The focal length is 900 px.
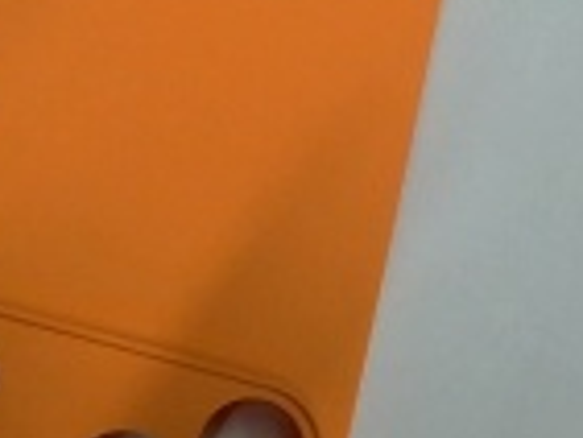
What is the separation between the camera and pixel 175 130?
143 millimetres

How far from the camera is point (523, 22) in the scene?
18.2cm

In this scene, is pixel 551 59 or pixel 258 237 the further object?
pixel 551 59

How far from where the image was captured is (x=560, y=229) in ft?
0.58

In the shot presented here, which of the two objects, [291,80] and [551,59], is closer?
[291,80]

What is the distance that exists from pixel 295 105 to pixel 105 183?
3.5 centimetres

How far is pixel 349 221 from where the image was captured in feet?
0.49

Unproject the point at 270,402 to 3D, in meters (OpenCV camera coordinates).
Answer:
(-0.004, 0.029, 0.140)

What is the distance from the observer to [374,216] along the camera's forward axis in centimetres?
15.3

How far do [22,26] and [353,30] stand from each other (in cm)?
5.6

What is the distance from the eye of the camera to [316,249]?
148 mm

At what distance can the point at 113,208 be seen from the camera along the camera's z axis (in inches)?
5.40

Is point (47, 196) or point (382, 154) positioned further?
point (382, 154)

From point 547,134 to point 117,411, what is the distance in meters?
0.10

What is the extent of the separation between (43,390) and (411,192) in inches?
3.02

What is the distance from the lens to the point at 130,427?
0.13 m

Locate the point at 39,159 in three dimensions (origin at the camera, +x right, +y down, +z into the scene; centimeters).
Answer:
(-3.9, -0.9, 13.4)

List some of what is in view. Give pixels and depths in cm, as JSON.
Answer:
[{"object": "orange phone case", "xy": [167, 192], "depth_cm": 14.1}]
